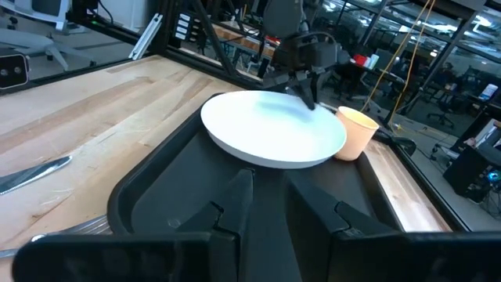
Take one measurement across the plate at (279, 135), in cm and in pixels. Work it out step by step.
Actual span ≈ 24.0 cm
Edge pixels: (202, 119), (345, 141)
Apparent span = sqrt((345 - 202)^2 + (141 - 119)^2) = 145 px
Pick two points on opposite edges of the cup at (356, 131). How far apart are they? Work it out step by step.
Actual span ≈ 10.3 cm
Edge pixels: (356, 158), (357, 111)
Apparent span = sqrt((357 - 356)^2 + (158 - 111)^2) = 47 px
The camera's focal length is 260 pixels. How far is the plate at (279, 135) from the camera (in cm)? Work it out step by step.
Distance = focal length * actual span / apparent span = 260 * 24.0 / 145 = 43.0 cm
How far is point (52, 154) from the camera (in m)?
0.284
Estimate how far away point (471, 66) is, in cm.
320.1
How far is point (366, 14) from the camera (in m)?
2.979
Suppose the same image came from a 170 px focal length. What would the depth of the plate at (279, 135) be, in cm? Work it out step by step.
Distance = focal length * actual span / apparent span = 170 * 24.0 / 145 = 28.1 cm
